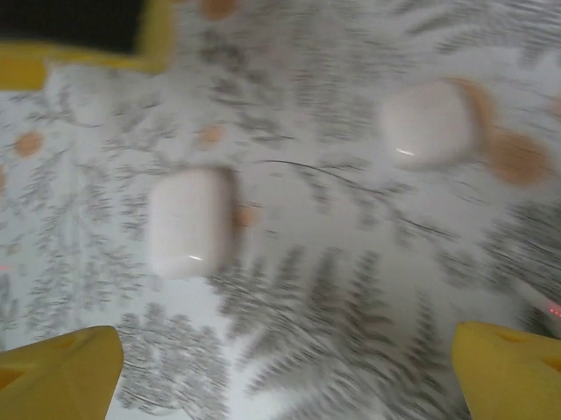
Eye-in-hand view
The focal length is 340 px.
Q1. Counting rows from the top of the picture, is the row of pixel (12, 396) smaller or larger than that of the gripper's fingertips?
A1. larger

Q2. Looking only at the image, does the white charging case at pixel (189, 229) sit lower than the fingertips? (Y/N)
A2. N

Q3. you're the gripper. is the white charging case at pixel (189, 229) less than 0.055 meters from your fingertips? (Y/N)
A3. N

